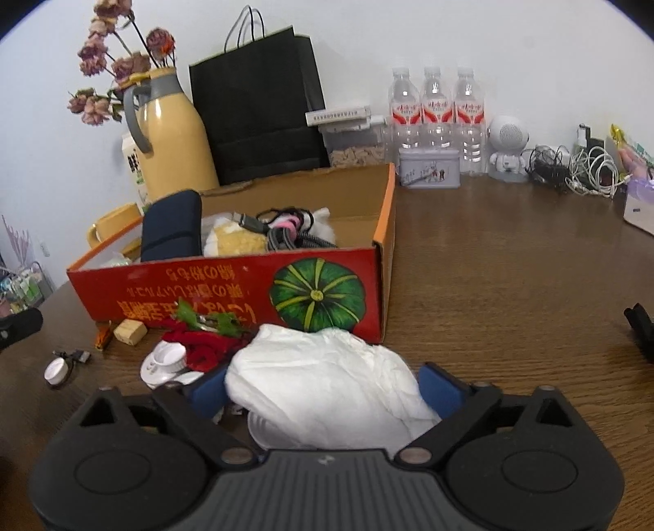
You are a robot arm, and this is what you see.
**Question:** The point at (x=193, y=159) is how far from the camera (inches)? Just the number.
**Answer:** 17.7

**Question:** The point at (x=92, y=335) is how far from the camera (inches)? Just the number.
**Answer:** 10.0

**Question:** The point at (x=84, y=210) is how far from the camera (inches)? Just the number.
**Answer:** 33.8

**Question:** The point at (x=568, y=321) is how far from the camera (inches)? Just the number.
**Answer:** 6.8

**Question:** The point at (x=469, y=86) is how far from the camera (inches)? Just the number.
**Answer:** 16.6

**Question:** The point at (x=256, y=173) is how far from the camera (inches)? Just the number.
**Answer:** 21.6

